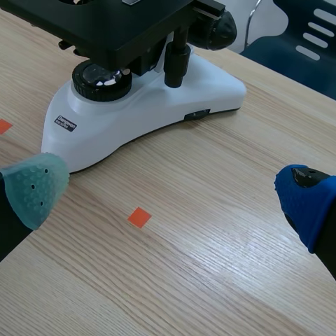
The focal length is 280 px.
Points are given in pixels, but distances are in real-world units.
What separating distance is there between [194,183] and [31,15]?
0.235 metres

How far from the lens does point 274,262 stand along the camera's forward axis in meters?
0.299

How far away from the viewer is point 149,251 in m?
0.293

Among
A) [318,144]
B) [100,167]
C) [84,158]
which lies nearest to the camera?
[84,158]

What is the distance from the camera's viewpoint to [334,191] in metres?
0.082

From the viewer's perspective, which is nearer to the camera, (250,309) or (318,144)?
(250,309)

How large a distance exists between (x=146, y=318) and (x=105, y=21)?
0.840 ft

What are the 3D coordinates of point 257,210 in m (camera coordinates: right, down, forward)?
(0.111, 0.053, 0.334)

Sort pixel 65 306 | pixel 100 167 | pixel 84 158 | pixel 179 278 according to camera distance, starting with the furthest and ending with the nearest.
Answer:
pixel 100 167
pixel 84 158
pixel 179 278
pixel 65 306

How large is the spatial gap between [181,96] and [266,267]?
23.1 cm

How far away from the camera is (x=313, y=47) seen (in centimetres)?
111.5

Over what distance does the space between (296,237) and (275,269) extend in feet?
0.173

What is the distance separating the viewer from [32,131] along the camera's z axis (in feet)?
1.196

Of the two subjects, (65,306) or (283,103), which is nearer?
(65,306)

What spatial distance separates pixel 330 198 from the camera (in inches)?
3.26

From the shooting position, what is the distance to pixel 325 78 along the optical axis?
1.063 meters

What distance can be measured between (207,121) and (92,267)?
0.255m

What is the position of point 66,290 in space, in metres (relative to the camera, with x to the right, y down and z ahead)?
(-0.095, 0.116, 0.265)

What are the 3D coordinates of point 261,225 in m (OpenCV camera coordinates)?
(0.113, 0.070, 0.323)

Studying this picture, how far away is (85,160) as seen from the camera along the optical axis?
31.6 cm

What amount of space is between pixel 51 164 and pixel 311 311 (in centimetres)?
29.7

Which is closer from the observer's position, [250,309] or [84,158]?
[250,309]

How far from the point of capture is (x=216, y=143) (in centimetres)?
38.9
